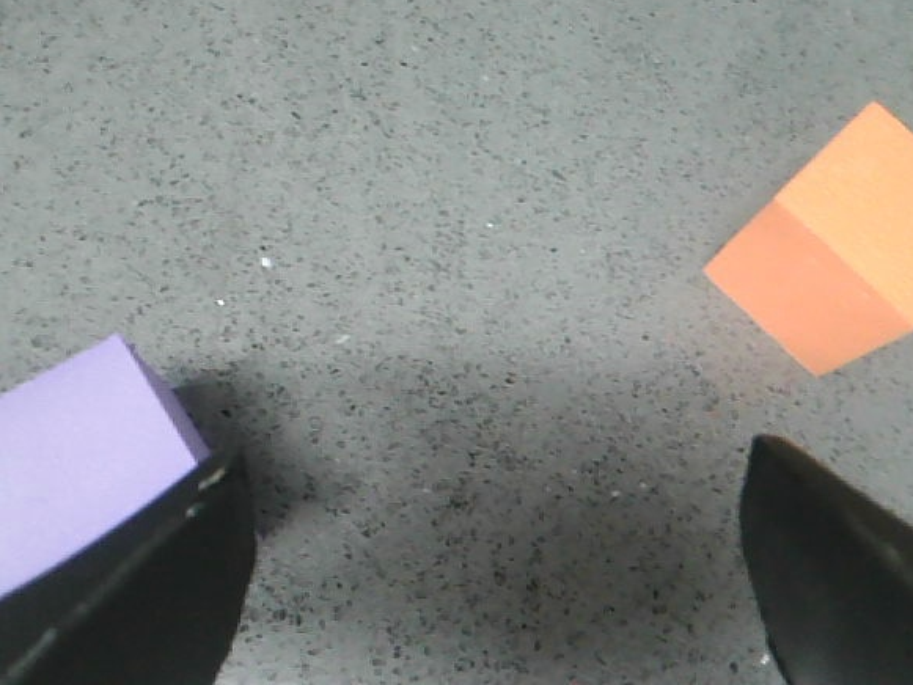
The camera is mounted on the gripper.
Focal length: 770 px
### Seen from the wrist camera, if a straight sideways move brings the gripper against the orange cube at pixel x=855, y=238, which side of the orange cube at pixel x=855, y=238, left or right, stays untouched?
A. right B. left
A. right

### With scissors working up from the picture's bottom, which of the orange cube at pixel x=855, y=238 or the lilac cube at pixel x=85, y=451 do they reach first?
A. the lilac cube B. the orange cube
A. the lilac cube

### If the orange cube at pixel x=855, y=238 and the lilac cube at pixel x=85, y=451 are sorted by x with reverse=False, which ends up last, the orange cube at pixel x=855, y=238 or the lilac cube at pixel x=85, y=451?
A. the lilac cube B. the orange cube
B. the orange cube

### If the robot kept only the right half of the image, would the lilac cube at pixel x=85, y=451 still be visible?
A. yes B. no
B. no

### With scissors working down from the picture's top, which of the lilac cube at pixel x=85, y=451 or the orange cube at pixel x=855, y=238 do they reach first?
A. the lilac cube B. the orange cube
B. the orange cube

